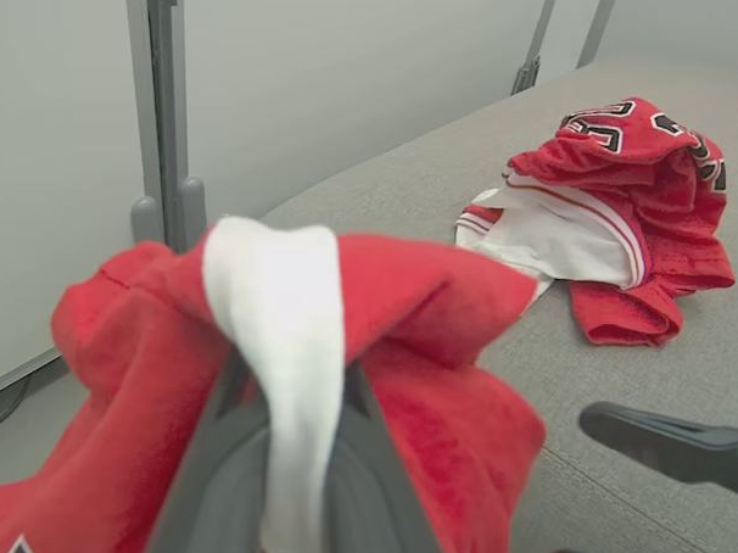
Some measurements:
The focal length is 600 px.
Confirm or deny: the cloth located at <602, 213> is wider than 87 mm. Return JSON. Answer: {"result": true}
